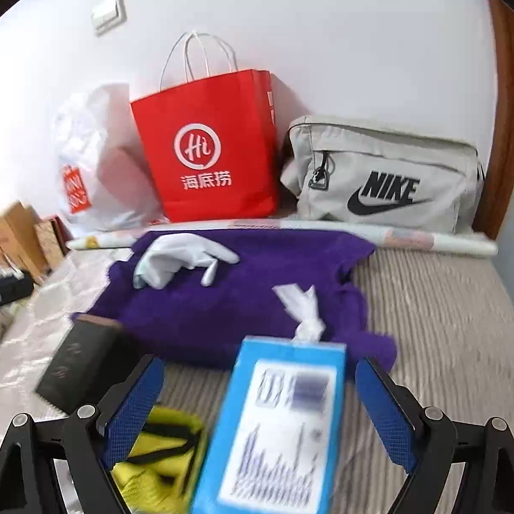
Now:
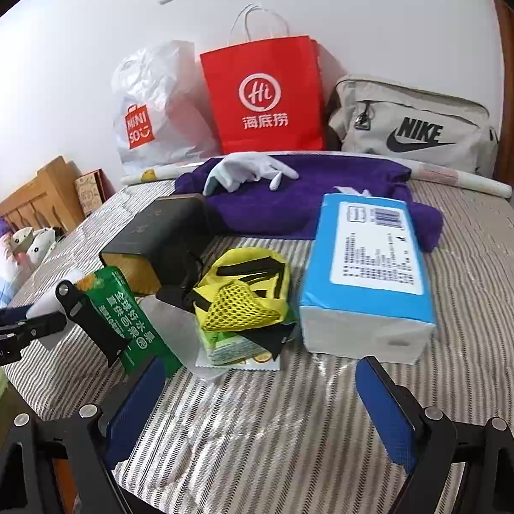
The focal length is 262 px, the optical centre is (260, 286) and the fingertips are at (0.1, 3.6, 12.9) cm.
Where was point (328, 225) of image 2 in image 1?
[235, 403]
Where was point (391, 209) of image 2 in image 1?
[320, 371]
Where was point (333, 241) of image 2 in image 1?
[233, 436]
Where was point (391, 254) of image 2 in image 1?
[295, 462]
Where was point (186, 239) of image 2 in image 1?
[108, 379]
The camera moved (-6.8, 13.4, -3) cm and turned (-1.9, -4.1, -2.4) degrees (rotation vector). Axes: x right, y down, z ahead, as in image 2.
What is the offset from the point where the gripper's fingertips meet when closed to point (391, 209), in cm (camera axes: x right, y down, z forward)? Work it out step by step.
In image 1: (320, 371)
Lens distortion: too large to triangulate
Depth by eye ~ 21.9 cm
Right of the camera ~ 12.4 cm
Down from the camera ~ -7.4 cm
Offset = (right, down, depth) - fingertips = (12.4, -7.4, 21.9) - (0.1, 3.6, 12.9) = (12.3, -11.0, 9.0) cm
Is that point where the fingertips would close? no
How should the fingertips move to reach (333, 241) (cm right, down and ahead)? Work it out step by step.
In image 1: (233, 436)
Lens distortion: too large to triangulate
Depth by eye ~ 19.4 cm
Right of the camera ~ 5.6 cm
Down from the camera ~ -3.5 cm
Offset = (right, down, depth) - fingertips = (5.6, -3.5, 19.4) - (0.1, 3.6, 12.9) = (5.5, -7.1, 6.5) cm
Is that point where the fingertips would close? no
